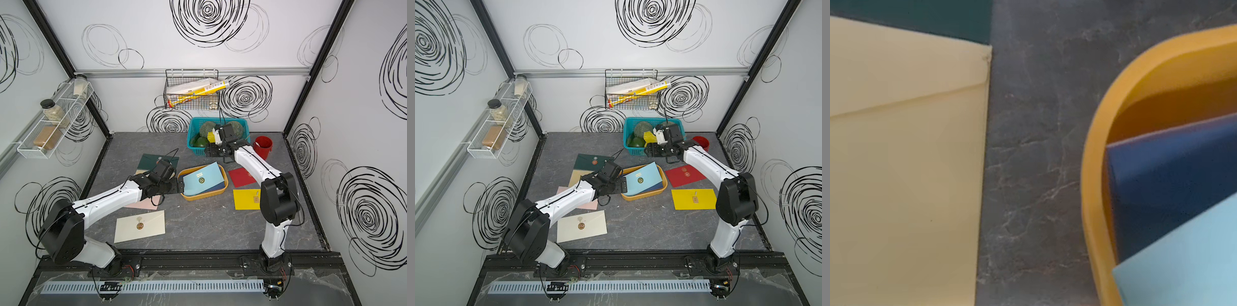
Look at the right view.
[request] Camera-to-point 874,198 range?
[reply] around 0.186 meters
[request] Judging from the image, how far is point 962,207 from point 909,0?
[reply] around 0.084 meters
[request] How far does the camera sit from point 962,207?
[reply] around 0.188 meters
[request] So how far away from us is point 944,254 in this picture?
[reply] around 0.183 meters
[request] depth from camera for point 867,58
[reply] around 0.198 meters
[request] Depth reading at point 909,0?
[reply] around 0.205 meters
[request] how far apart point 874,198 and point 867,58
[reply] around 0.054 meters
